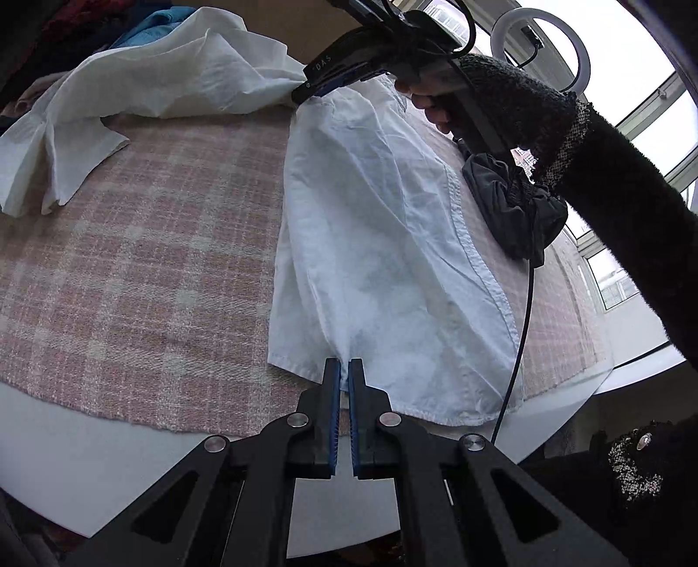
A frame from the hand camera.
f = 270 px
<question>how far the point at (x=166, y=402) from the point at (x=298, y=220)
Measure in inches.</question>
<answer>5.2 in</answer>
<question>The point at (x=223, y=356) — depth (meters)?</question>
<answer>0.127 m</answer>
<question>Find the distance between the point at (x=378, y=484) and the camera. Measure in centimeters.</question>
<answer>13.5 cm</answer>
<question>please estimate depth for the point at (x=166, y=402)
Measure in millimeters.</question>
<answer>103 mm</answer>
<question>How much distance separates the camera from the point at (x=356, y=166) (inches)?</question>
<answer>7.6 in</answer>
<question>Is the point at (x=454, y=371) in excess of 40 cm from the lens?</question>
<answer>no</answer>
